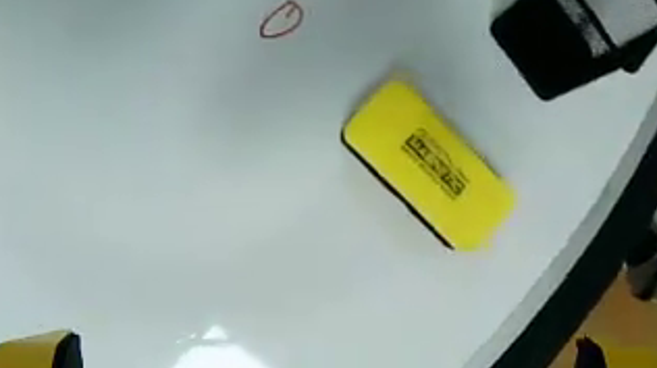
How long is the yellow eraser @ column 393, row 134 in reality? Roughly is fine.
around 11 cm
Give your best guess for how wide the yellow eraser @ column 393, row 134 is. Roughly is fine.
around 5 cm
Camera-to-yellow eraser @ column 393, row 134 range? Roughly is fine.
around 26 cm
